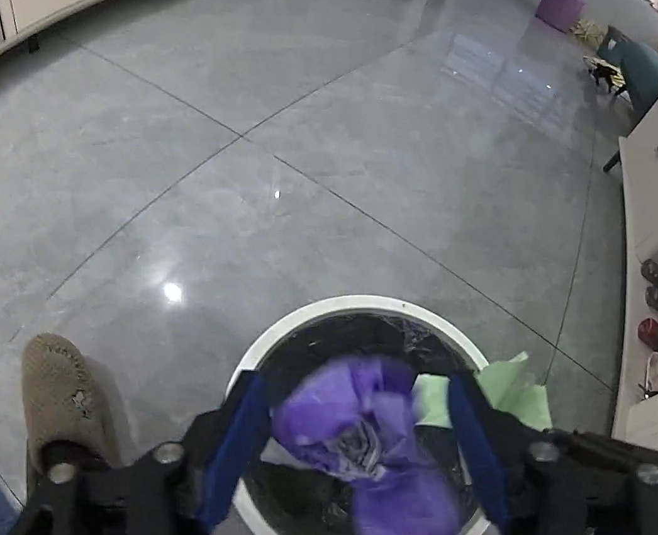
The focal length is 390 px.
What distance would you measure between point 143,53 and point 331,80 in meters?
0.59

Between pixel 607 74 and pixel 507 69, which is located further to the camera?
pixel 607 74

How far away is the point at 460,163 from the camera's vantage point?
0.90 meters

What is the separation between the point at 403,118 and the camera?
3.129 feet

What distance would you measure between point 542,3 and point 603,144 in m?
1.86

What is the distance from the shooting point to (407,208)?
2.564ft

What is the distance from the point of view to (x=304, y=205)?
73.5 centimetres

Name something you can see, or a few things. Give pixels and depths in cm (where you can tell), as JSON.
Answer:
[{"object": "crumpled purple wrapper", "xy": [362, 444]}, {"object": "beige slipper", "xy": [63, 394], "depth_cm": 38.8}, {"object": "white-rimmed trash bin", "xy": [262, 350], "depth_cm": 30.2}]

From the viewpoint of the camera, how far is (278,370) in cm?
33.9

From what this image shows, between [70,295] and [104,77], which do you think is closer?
[70,295]

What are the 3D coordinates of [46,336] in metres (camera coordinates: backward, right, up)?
(-0.423, -0.394, -0.091)

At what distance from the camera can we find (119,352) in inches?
20.58

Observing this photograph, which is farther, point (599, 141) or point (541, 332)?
point (599, 141)

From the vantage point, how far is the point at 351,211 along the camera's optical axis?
0.75 m

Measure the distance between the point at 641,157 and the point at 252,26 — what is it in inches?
50.94

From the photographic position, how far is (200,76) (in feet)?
2.99

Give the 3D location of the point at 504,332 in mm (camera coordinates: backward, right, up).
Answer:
(-667, 330, -122)

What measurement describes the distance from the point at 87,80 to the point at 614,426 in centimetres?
144.2
